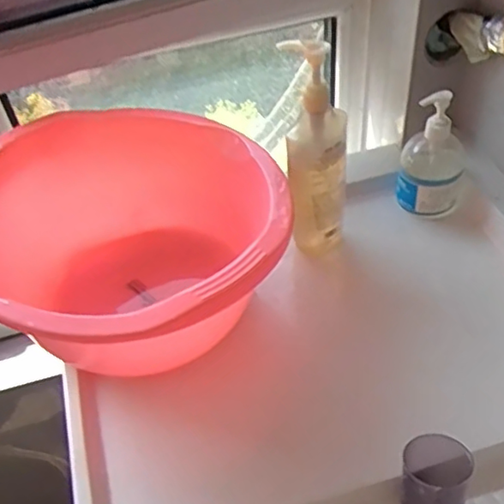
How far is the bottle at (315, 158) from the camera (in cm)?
71.6
